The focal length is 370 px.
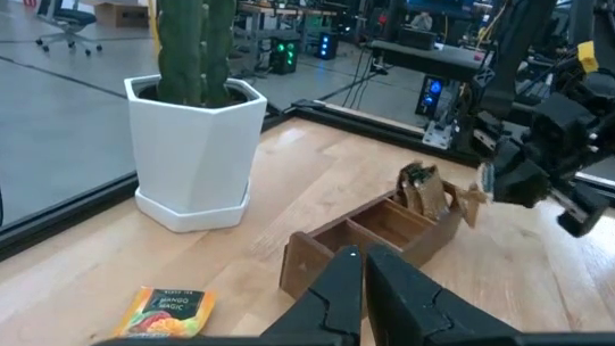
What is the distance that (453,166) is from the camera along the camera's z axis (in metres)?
0.703

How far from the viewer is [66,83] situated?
10.394ft

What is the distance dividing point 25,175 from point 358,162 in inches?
74.46

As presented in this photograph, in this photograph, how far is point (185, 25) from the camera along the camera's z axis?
340 mm

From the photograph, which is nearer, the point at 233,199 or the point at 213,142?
the point at 213,142

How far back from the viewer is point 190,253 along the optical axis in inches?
14.52

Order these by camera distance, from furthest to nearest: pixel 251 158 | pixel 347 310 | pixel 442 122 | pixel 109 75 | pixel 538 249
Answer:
1. pixel 109 75
2. pixel 442 122
3. pixel 538 249
4. pixel 251 158
5. pixel 347 310

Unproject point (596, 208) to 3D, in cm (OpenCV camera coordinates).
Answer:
(28.4, 3.5, 34.3)

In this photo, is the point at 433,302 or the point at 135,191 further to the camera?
the point at 135,191

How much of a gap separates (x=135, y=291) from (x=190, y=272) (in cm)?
4.8

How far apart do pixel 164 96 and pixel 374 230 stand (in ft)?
0.868

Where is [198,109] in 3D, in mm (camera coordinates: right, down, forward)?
(-96, -56, 334)

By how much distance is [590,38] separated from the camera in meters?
0.442

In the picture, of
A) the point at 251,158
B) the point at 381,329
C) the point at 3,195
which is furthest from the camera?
the point at 3,195

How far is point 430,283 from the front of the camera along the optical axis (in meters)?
0.075

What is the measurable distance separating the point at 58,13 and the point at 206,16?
4722 mm

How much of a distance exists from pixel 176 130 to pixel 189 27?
0.092m

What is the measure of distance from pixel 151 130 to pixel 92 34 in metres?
5.067

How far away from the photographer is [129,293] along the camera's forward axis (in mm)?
313

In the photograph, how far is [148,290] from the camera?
312 millimetres

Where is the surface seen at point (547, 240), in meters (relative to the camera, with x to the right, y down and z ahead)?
(0.336, 0.094, 0.491)

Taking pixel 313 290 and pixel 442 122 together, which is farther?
pixel 442 122

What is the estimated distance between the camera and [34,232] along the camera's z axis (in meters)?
0.351
